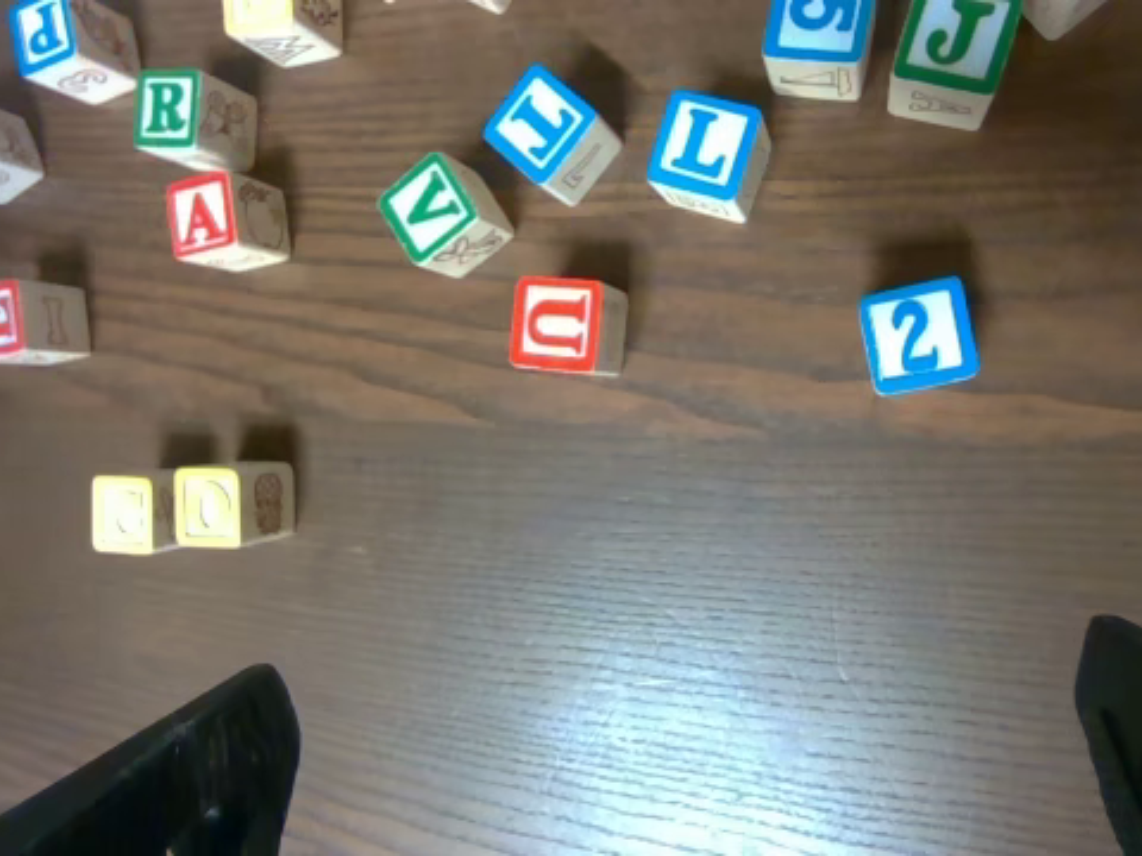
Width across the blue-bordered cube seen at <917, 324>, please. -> 30 millimetres.
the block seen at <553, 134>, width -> 39 millimetres.
